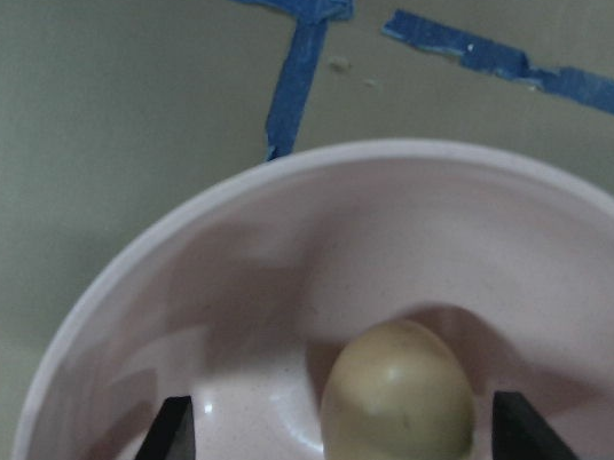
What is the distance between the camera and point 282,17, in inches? 6.1 inches
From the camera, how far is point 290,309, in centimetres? 16.0 centimetres
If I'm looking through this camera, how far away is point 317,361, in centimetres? 16.5 centimetres
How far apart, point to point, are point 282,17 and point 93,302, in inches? 3.8 inches
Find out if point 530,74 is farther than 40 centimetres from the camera No
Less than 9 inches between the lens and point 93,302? Yes
